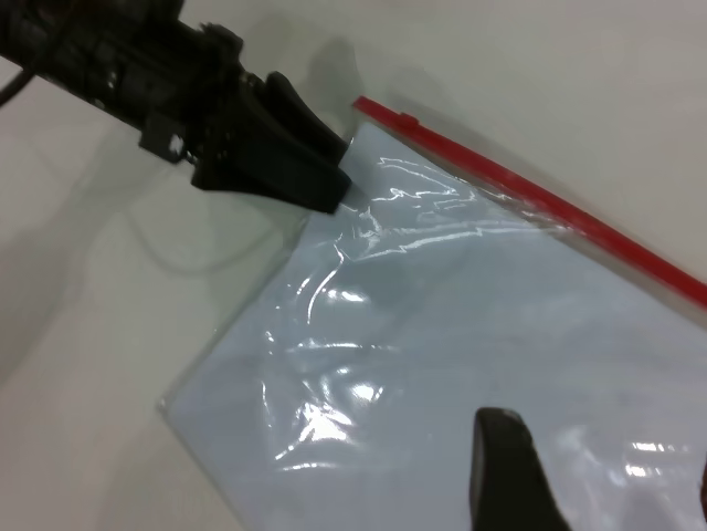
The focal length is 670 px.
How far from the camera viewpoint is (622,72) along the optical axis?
33.7 cm

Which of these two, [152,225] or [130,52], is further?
[152,225]

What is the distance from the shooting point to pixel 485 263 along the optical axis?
1.107ft

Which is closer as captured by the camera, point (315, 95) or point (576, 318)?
point (576, 318)

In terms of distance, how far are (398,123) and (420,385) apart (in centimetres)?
15.2

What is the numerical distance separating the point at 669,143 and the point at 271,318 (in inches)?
8.58

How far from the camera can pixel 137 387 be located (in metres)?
0.419

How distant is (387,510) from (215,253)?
19.8 cm

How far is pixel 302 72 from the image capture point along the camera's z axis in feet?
1.477

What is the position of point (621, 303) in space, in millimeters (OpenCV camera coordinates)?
(121, 14, 299)

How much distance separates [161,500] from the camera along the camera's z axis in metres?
0.372

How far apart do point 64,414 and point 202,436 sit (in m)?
0.119

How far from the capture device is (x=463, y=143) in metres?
0.370

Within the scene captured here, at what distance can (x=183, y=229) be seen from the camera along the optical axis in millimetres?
453

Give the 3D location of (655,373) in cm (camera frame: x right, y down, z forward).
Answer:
(12.8, 4.2, 28.1)

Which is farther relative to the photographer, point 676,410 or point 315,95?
point 315,95

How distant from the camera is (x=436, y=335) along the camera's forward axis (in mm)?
337

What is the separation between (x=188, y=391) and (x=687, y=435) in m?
0.262

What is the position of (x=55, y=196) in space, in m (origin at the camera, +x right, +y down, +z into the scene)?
(-0.223, -0.057, 0.520)

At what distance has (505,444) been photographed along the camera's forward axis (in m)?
0.110

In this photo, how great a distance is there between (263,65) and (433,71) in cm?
12.9
